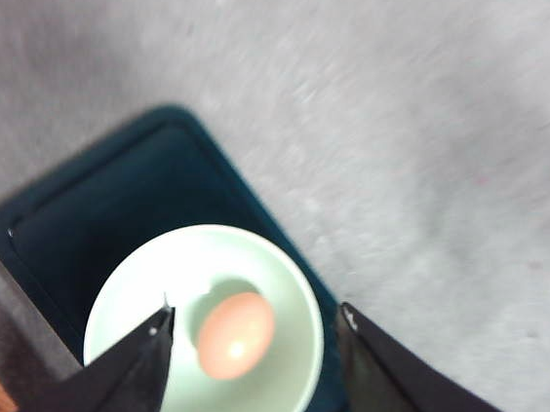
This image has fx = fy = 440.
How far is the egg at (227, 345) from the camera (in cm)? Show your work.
Real size ≈ 6.2 cm
Edge pixels: (207, 373), (263, 298)
Size in the image = √((263 − 207)² + (373 − 298)²) = 94 px
Distance from the camera = focal length × real size / size in the image = 440 × 6.2 / 94 = 29.0 cm
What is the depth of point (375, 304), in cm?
34.6
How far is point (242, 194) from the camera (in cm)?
33.2
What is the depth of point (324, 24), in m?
0.377
